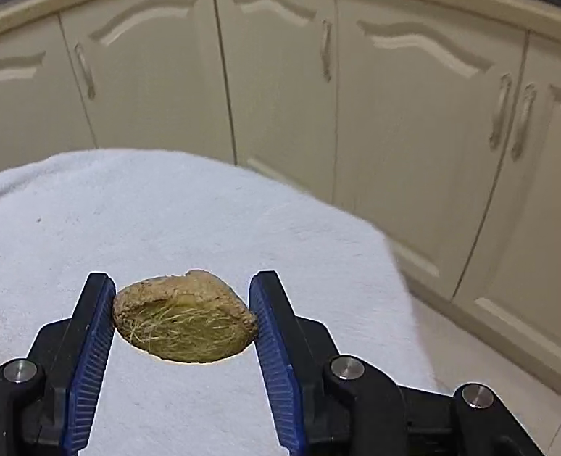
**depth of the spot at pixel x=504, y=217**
Its depth is about 76.4 centimeters.

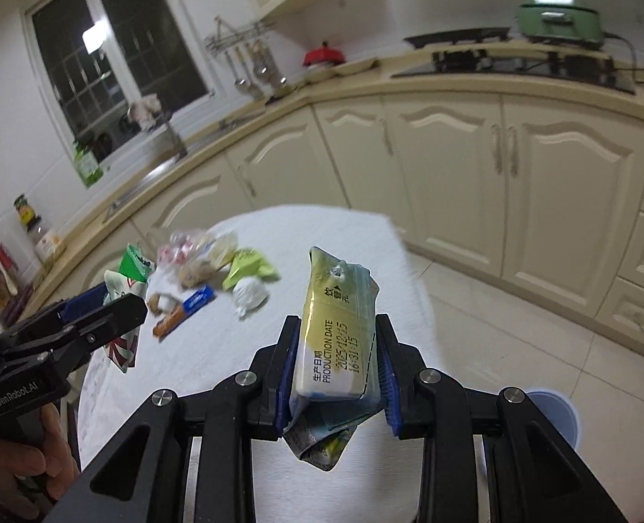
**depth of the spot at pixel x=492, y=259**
Its depth is about 82.7 centimeters.

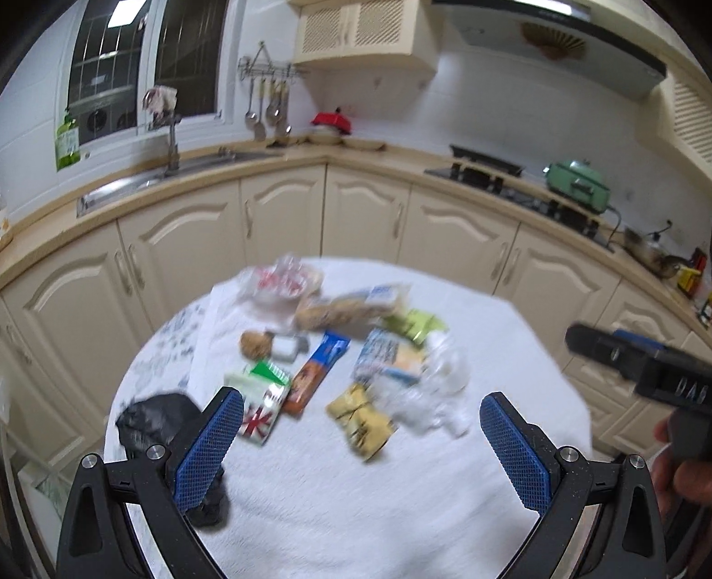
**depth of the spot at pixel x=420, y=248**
Its depth is about 110.8 centimeters.

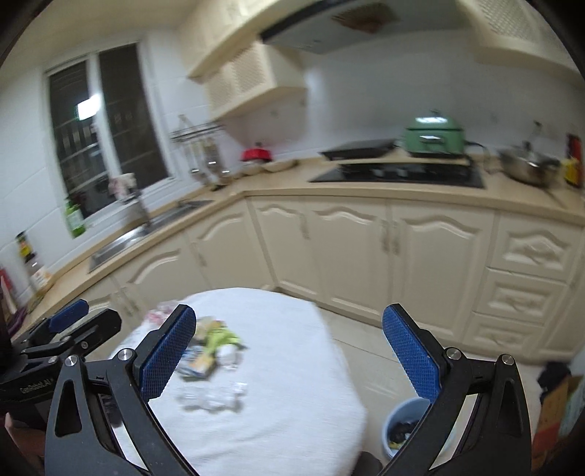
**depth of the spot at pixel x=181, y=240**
Its depth is about 96.3 centimeters.

